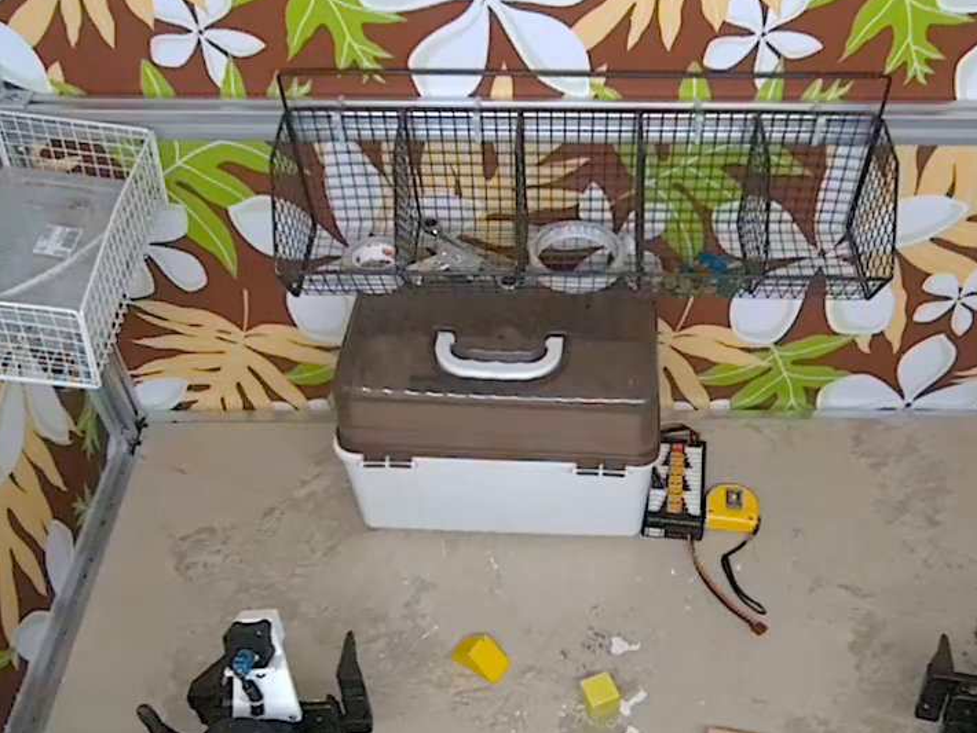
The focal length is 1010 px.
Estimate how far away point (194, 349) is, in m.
1.193
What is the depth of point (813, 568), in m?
1.088
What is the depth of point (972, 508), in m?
1.154
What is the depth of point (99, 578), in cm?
109.2
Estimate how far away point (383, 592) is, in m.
1.073
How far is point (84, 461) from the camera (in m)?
1.194
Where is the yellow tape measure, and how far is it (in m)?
(736, 509), 1.111 m
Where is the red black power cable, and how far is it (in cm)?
(747, 603), 105.6 cm
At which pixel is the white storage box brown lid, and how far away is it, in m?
(485, 411), 0.960 m
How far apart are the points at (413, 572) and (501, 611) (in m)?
0.107
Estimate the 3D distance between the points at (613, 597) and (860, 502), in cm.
31.3
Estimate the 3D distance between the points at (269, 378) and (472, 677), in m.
0.477
